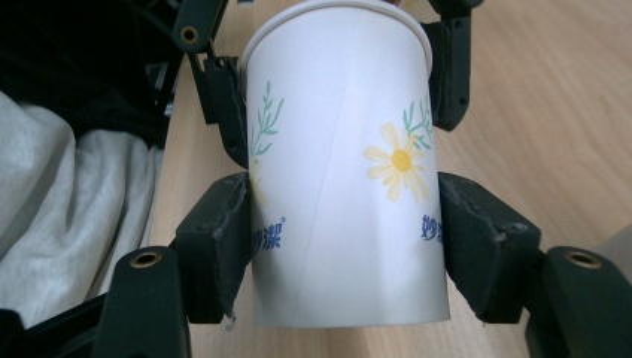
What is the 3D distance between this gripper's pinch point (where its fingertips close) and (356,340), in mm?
105

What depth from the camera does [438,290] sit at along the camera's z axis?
0.251 feet

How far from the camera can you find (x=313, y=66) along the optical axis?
8.0 cm

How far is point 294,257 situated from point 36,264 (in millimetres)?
178

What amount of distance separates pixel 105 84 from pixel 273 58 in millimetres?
285

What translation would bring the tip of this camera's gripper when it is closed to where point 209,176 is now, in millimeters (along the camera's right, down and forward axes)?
(-91, -8, 140)

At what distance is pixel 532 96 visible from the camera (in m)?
0.26

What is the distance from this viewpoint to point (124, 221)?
238 mm

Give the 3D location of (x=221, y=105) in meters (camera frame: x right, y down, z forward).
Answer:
(-0.032, -0.025, 0.110)

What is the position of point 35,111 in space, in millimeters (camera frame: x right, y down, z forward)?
(-210, -50, 240)

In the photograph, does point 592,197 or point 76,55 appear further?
point 76,55

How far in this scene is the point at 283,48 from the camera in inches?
3.31

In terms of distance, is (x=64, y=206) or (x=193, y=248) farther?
(x=64, y=206)

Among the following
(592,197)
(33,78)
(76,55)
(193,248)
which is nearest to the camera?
(193,248)

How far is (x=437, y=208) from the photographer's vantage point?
0.08m

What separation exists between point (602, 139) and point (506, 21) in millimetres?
153

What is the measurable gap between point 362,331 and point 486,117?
0.19 meters

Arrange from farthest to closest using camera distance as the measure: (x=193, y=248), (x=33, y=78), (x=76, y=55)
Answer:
(x=76, y=55) > (x=33, y=78) > (x=193, y=248)

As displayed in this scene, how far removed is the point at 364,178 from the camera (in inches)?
2.94

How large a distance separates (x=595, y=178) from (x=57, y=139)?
374 millimetres

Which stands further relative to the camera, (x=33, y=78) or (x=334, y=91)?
(x=33, y=78)

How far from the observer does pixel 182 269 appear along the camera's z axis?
0.07 m

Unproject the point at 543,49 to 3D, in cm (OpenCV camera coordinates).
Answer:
(20.3, -11.4, 28.6)

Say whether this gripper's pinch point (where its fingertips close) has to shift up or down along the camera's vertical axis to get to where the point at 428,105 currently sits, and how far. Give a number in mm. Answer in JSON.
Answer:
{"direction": "up", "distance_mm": 27}

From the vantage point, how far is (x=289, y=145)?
79mm

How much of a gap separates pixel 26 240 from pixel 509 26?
414 millimetres

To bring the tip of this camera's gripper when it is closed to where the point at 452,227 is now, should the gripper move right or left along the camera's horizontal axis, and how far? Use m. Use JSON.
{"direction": "right", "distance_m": 0.026}
